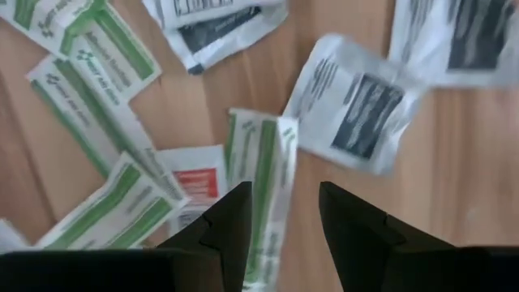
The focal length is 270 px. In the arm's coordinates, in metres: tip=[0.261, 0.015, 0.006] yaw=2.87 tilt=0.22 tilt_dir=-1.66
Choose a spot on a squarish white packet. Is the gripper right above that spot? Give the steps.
Squarish white packet: at (353, 102)
Where the gripper would land: (289, 181)
Gap right in the image: about 0.028 m
Gap up in the image: about 0.037 m
Image right, in the arm's axes = (cos(yaw), sin(yaw)) = (cos(2.87), sin(2.87)) = (-0.963, 0.268)
Image up, in the arm's axes = (-sin(yaw), cos(yaw)) = (-0.268, -0.963)
Move = gap right * image right + gap up * image up = 0.028 * (-0.963, 0.268) + 0.037 * (-0.268, -0.963) = (-0.037, -0.028) m
Target = tip + move = (0.261, 0.015) + (-0.037, -0.028) = (0.224, -0.013) m
Length of the move = sqrt((-0.037)^2 + (-0.028)^2) = 0.046 m
Lined up (within 0.02 m)? 0.046 >= 0.02, so no
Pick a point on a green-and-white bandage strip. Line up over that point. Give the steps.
Green-and-white bandage strip: at (262, 142)
Where the gripper would land: (289, 181)
Gap right in the image: about -0.012 m
Gap up in the image: about 0.018 m
Image right, in the arm's axes = (cos(yaw), sin(yaw)) = (cos(2.87), sin(2.87)) = (-0.963, 0.268)
Image up, in the arm's axes = (-sin(yaw), cos(yaw)) = (-0.268, -0.963)
Move = gap right * image right + gap up * image up = -0.012 * (-0.963, 0.268) + 0.018 * (-0.268, -0.963) = (0.007, -0.021) m
Target = tip + move = (0.261, 0.015) + (0.007, -0.021) = (0.268, -0.006) m
Length of the move = sqrt(0.007^2 + (-0.021)^2) = 0.022 m
Lined up to begin with (within 0.02 m)? 0.022 >= 0.02, so no
